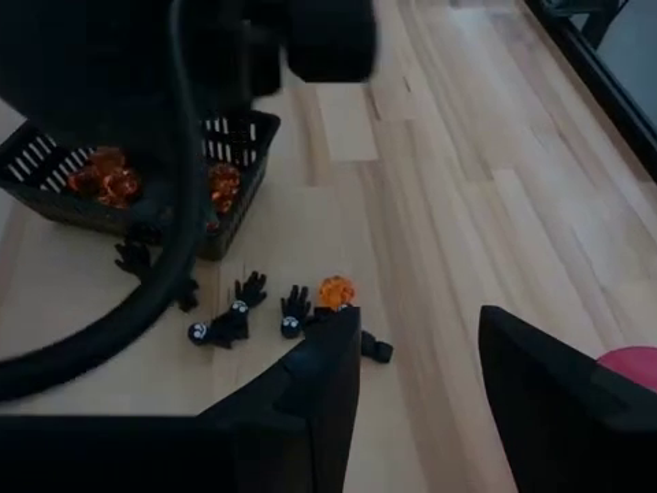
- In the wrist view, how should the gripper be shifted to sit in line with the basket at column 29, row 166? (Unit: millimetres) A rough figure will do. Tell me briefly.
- Jog 239 mm left and 5 mm up.
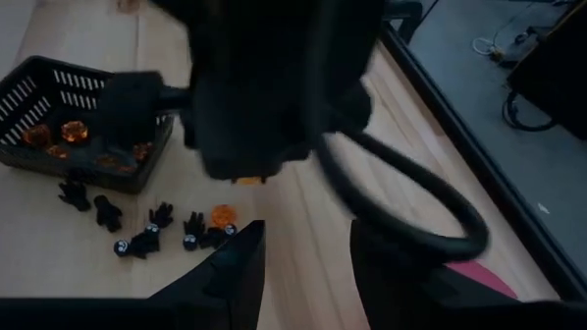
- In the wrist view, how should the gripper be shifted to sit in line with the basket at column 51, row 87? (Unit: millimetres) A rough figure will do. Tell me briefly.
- Jog 239 mm left and 30 mm up.
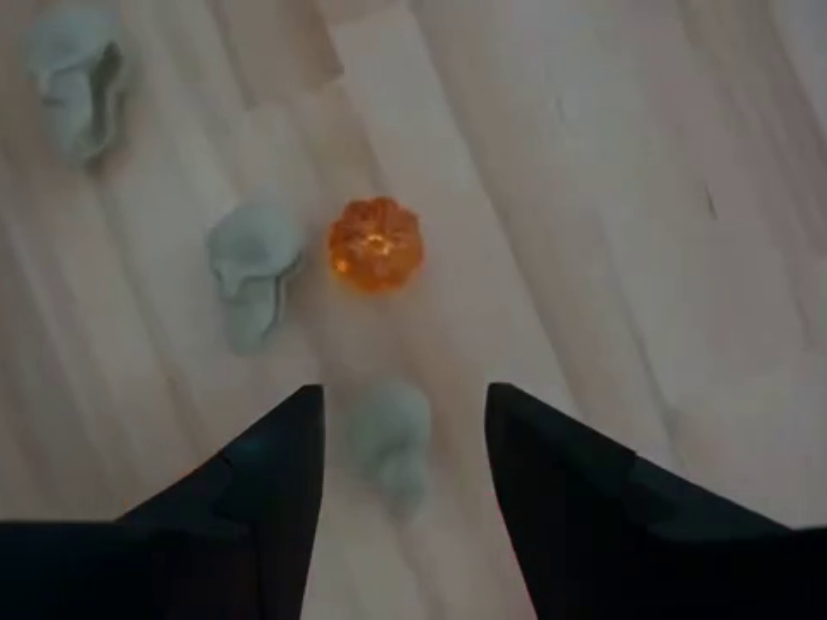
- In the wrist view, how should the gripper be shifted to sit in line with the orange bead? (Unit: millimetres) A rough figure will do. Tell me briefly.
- Jog 5 mm left and 25 mm up.
